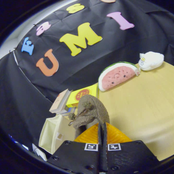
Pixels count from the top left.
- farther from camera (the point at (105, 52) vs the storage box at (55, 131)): point at (105, 52)
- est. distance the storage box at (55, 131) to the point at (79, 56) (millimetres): 742
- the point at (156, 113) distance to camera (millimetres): 203
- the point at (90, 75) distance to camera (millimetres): 841
